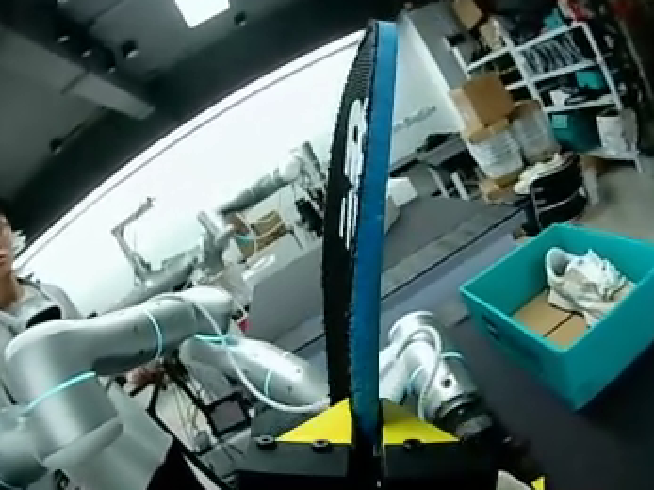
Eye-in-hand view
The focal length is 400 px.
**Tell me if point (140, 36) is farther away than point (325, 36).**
no

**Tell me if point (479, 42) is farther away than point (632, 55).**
yes

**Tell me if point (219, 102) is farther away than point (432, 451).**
yes

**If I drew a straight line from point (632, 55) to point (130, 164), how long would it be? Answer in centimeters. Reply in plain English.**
The Euclidean distance from point (632, 55) to point (130, 164) measures 542 centimeters.

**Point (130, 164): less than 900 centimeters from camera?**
yes

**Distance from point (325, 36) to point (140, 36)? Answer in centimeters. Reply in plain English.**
Straight-line distance, point (140, 36) to point (325, 36): 229 centimeters.

